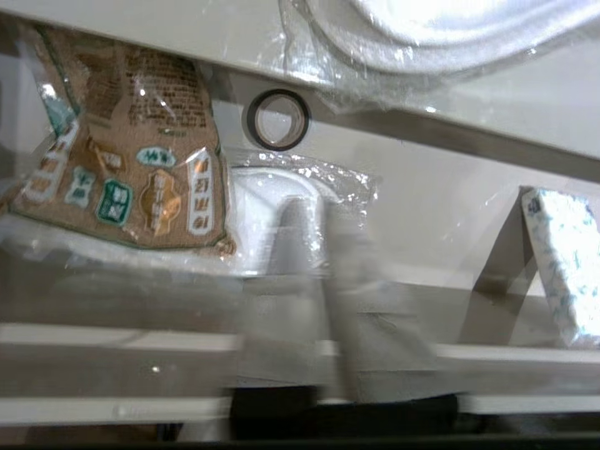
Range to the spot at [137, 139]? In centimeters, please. 34.4 centimeters.
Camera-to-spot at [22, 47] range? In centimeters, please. 35.8 centimeters.
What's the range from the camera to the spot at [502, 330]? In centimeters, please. 49.9 centimeters.
